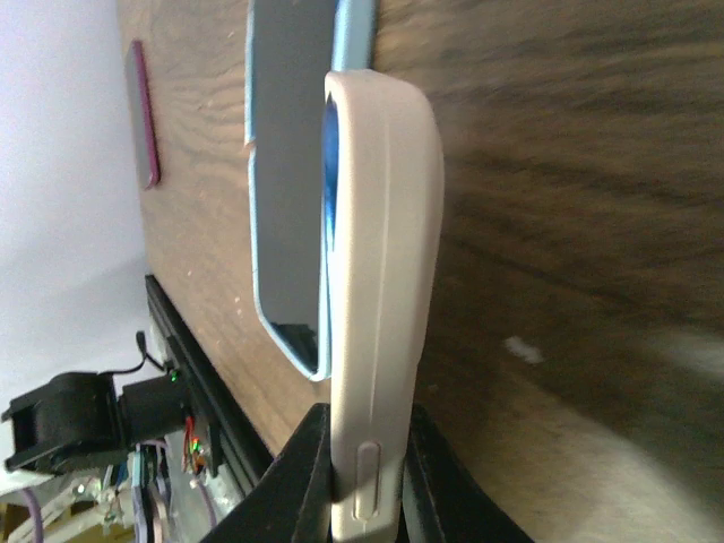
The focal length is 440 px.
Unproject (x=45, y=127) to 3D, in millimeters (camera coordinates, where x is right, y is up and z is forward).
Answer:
(-426, 196, 593)

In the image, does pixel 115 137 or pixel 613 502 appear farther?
pixel 115 137

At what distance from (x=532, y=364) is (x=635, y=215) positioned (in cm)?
4.2

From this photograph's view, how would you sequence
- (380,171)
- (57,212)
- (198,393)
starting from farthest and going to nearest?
(57,212), (198,393), (380,171)

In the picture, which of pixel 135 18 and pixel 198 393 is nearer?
pixel 198 393

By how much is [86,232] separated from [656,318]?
74.3 centimetres

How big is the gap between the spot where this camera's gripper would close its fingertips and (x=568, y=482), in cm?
4.9

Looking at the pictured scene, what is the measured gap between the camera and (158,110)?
0.43 meters

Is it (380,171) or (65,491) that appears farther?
(65,491)

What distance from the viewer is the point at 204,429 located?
0.41 metres

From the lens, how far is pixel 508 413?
0.372 feet

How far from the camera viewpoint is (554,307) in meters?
0.10

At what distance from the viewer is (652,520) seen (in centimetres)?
8.6

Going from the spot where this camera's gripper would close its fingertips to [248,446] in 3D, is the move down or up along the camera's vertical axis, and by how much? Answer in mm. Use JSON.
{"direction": "down", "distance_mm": 100}

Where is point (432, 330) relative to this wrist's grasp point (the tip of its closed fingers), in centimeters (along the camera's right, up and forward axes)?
(2.0, 1.6, 3.8)

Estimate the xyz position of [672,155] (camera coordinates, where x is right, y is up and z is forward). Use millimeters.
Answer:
(53, 20, 74)

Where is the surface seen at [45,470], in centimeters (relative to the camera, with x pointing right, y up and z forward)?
(-28.0, -17.7, 38.9)

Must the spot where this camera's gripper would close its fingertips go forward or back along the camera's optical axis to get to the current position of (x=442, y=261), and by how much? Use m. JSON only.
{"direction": "forward", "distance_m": 0.030}

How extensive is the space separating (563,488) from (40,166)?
725mm

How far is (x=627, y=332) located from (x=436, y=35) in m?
0.09

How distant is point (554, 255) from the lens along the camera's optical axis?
95 mm

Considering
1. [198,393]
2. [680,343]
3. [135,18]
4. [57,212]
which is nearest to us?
[680,343]

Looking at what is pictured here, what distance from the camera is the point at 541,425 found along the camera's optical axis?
0.345 feet

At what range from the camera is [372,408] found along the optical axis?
6.7 cm

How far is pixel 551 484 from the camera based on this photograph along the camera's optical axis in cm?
10.5

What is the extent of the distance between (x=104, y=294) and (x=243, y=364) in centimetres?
50.3

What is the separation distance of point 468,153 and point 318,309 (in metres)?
0.09
